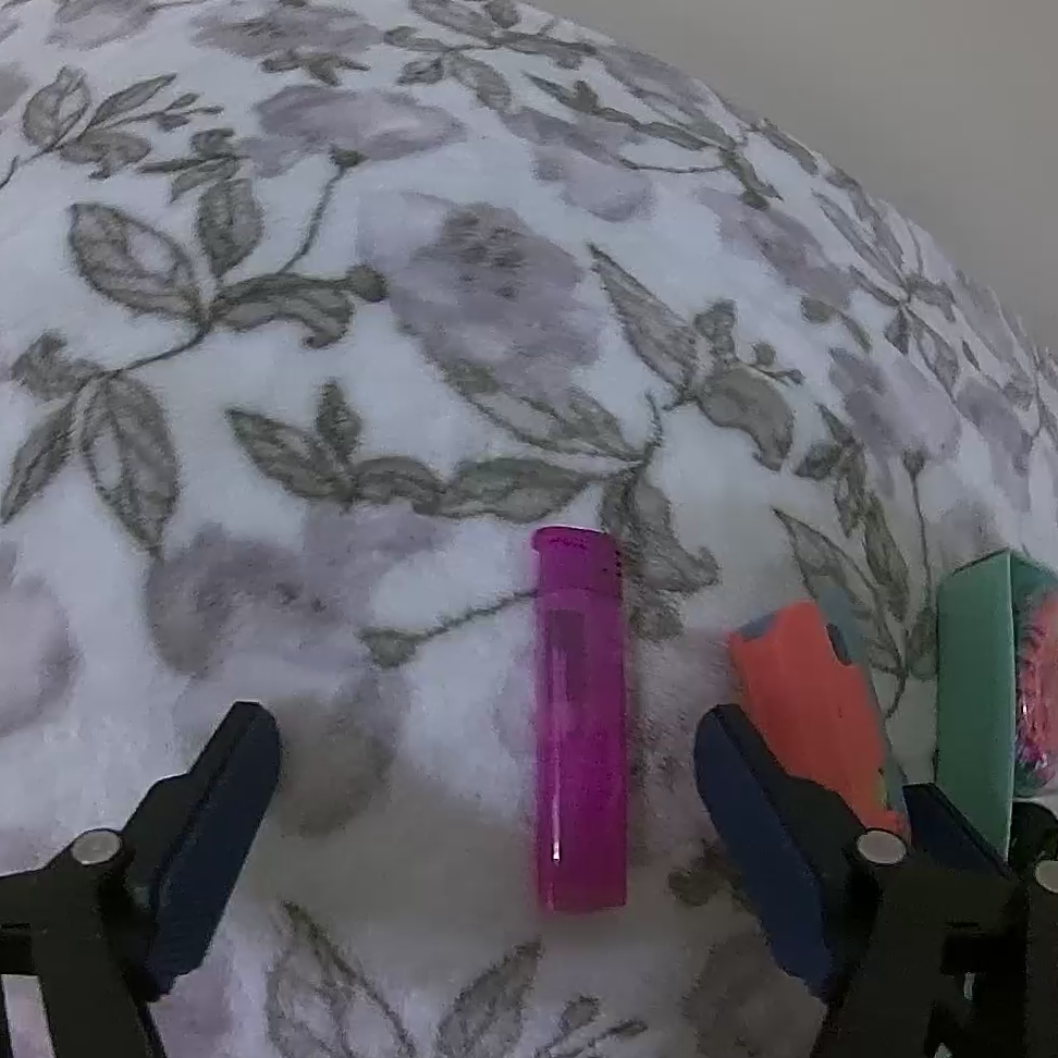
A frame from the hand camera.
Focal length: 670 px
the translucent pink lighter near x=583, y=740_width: 1.8 cm
